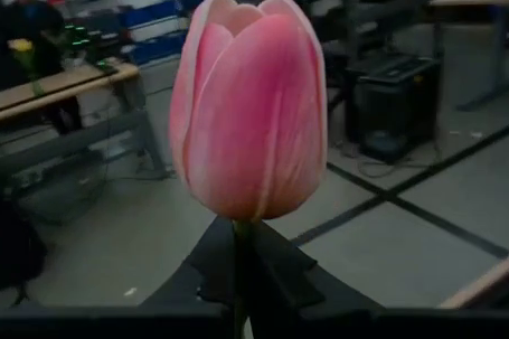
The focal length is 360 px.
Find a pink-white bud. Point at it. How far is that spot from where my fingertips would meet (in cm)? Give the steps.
Where the fingertips would meet: pixel (244, 236), depth ≈ 11.0 cm
Pink-white bud: pixel (247, 104), depth ≈ 7.9 cm
Ahead = object depth - fingertip depth = 7.9 - 11.0 = -3.1 cm
Right of the fingertips ≈ -0.2 cm
Down from the fingertips ≈ -3.4 cm
Distance = √(ahead² + right² + down²) = √((-3.1)² + (-0.2)² + (-3.4)²) = 4.6 cm
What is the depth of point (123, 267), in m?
1.974
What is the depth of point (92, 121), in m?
2.711
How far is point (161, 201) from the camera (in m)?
2.478
